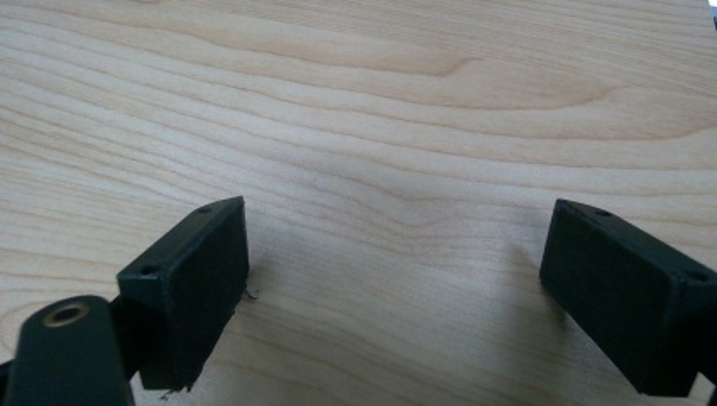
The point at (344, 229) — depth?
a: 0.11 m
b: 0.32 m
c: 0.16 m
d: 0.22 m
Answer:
a
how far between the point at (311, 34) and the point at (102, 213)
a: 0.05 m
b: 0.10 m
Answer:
b
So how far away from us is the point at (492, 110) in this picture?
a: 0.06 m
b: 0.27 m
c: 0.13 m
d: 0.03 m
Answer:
c
